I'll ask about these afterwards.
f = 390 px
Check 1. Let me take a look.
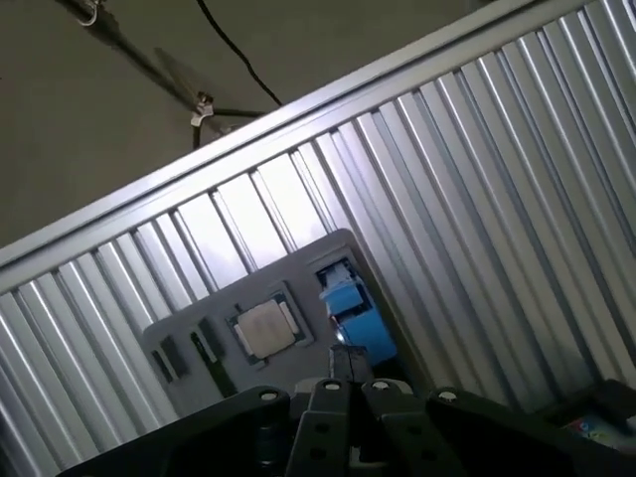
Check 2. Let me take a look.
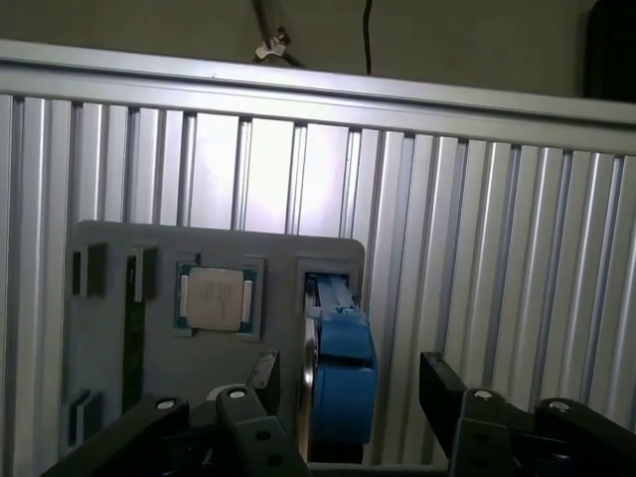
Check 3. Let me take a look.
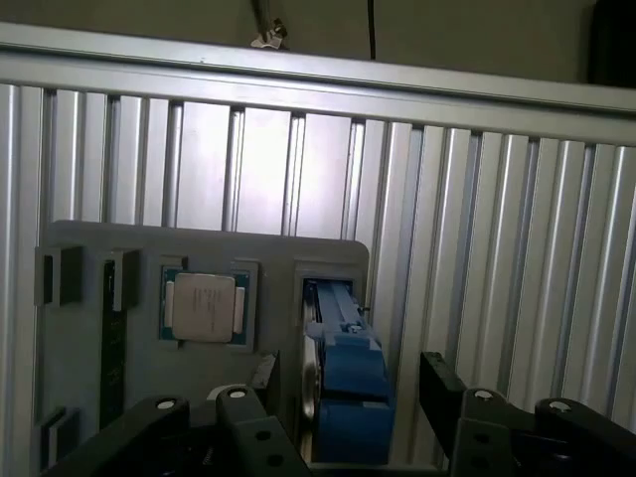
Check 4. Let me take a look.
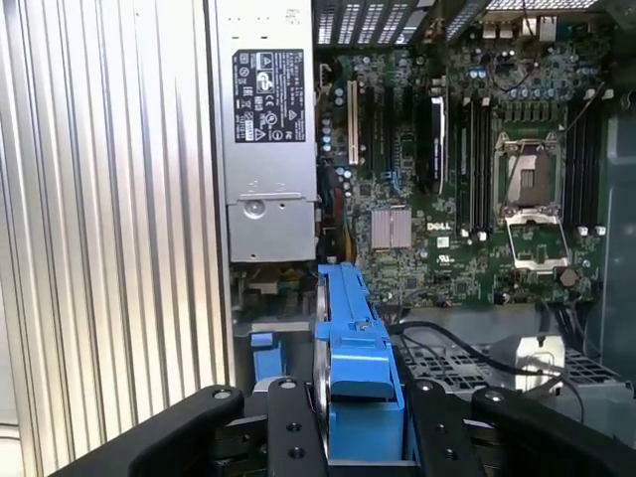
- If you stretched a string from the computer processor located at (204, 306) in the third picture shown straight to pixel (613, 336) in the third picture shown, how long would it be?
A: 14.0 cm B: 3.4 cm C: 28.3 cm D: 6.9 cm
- C
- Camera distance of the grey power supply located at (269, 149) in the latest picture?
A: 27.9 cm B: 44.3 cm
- A
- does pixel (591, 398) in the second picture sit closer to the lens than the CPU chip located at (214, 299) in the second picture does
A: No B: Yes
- A
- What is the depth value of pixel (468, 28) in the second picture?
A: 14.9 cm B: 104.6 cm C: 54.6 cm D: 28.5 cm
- B
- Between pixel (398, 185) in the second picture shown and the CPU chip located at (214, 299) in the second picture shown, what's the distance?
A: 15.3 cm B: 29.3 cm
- A
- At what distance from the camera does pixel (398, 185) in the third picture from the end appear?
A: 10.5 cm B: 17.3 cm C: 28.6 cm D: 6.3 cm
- C
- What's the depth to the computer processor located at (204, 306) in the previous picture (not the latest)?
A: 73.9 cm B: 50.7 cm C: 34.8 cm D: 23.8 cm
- D
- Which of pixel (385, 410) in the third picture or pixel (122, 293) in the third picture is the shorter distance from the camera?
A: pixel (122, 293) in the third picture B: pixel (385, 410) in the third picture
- B
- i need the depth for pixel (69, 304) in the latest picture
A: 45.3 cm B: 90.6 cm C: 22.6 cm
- A
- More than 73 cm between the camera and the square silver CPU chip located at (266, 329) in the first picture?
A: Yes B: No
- B
